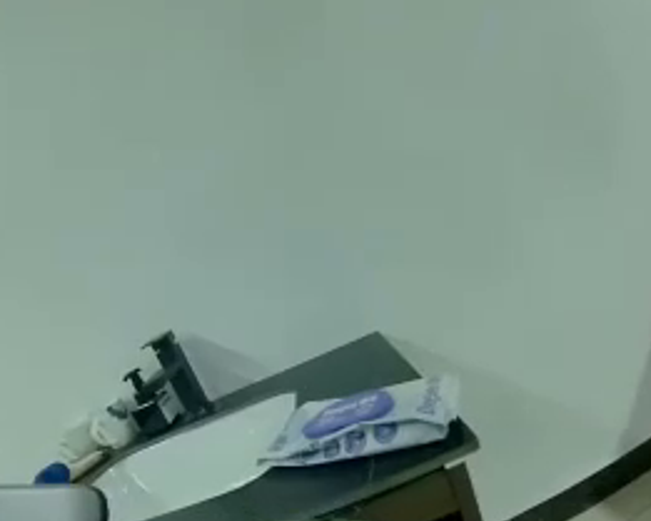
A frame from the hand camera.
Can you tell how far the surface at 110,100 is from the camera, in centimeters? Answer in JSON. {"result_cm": 70.9}
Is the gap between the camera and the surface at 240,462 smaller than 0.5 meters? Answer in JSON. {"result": false}
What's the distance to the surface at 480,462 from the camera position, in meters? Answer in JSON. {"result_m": 0.797}
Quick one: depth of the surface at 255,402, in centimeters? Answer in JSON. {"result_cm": 66.0}
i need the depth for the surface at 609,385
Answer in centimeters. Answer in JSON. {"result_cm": 82.2}
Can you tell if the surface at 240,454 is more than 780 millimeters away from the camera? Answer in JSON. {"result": false}
